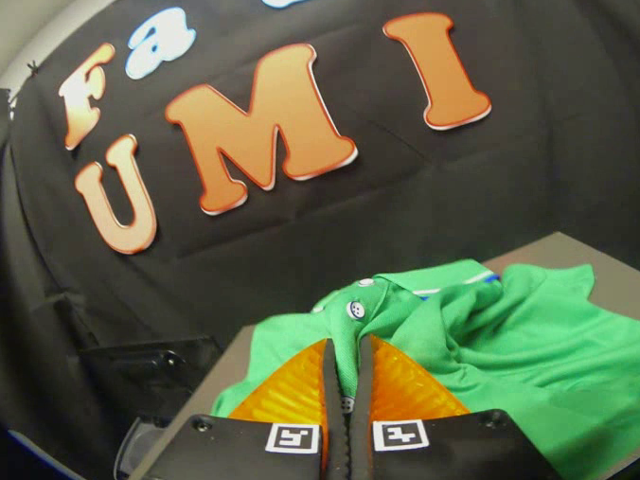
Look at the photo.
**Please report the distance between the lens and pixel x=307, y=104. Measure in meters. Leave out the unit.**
0.604

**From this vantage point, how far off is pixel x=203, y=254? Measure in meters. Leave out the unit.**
0.750

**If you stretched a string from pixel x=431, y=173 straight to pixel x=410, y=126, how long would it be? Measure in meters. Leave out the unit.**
0.125

